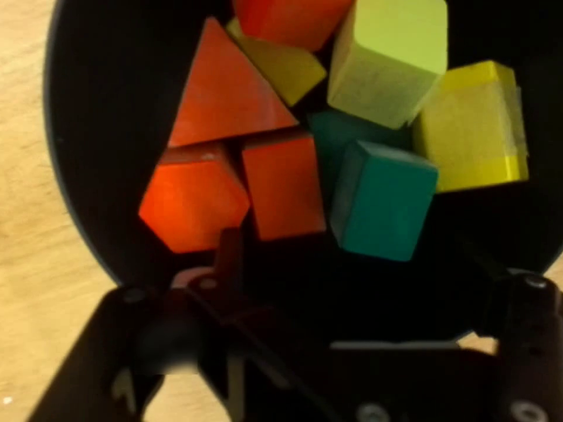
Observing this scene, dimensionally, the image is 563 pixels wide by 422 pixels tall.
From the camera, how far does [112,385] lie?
80 mm

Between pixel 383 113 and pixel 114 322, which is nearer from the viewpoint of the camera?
pixel 114 322

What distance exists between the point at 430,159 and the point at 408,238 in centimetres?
3.0

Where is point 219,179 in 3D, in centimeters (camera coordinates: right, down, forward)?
(-2.1, -1.1, 14.8)

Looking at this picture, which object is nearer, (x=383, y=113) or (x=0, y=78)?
(x=383, y=113)

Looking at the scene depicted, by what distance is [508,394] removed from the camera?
73 mm

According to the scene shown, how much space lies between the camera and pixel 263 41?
0.15 m

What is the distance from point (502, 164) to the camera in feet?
0.46

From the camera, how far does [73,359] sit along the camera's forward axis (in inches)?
3.42

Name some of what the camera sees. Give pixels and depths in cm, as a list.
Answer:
- pale yellow-green block [396, 52]: 12.3 cm
- green block [387, 203]: 13.4 cm
- orange block [193, 203]: 15.0 cm
- yellow block [472, 129]: 14.2 cm
- red triangular block [229, 97]: 14.7 cm

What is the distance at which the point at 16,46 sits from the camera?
0.597ft

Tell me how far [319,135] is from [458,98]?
1.86 inches

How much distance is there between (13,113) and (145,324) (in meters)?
0.14

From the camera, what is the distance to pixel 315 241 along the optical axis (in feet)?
0.65

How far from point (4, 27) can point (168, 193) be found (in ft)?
0.36

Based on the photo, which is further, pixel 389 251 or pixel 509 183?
pixel 509 183

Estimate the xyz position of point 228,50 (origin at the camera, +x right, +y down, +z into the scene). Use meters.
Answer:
(-0.018, -0.053, 0.143)

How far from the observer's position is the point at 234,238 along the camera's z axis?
0.484 feet
